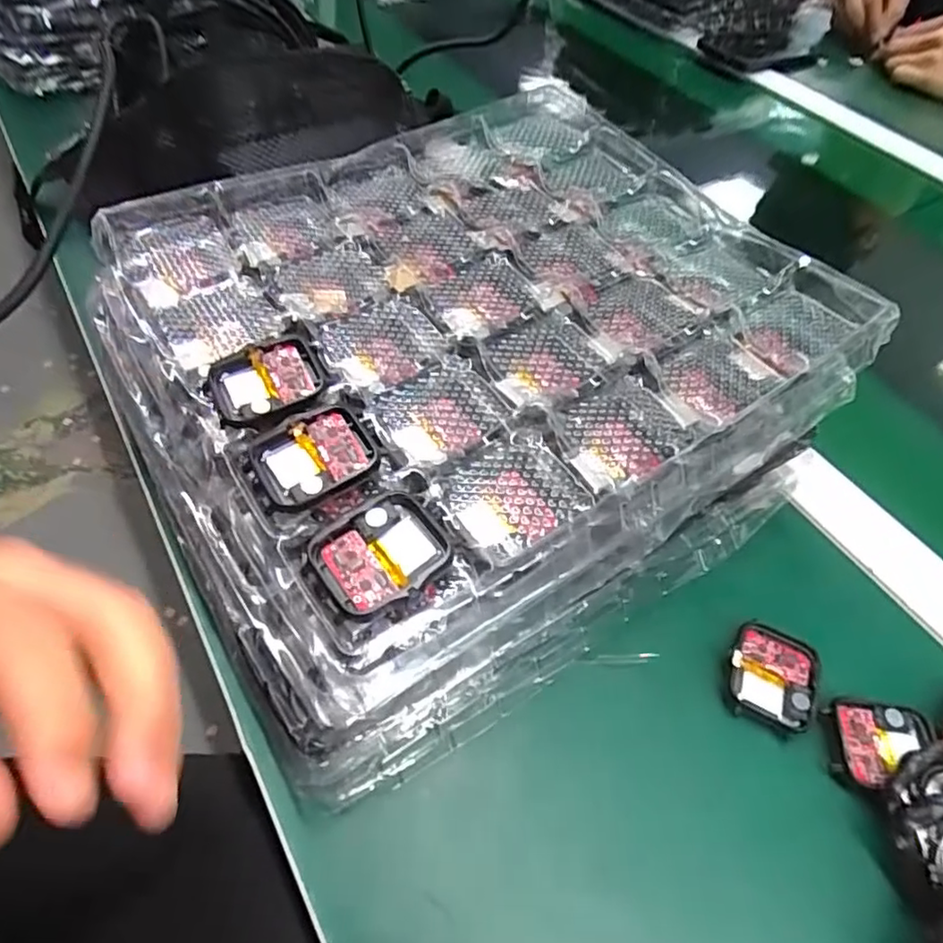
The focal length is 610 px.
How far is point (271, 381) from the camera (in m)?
0.25
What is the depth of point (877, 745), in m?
0.26
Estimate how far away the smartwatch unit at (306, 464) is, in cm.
23.4
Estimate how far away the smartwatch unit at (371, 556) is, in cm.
21.3
